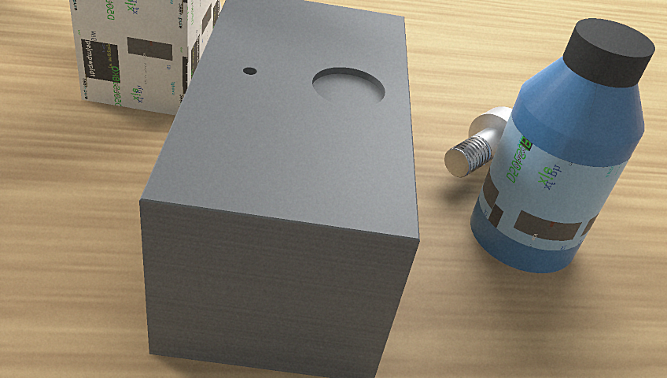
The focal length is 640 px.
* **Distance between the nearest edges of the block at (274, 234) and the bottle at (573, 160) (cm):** 4.7cm
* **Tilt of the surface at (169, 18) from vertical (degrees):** 0°
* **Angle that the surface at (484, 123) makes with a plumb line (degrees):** 0°
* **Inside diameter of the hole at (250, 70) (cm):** 0.5cm
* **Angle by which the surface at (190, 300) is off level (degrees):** 90°
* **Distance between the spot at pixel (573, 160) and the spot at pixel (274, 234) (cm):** 12.9cm
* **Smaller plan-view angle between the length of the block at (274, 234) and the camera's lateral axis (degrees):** 87°
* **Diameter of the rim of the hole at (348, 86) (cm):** 2.8cm
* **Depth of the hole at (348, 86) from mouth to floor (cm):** 0.3cm
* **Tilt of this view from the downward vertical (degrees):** 50°
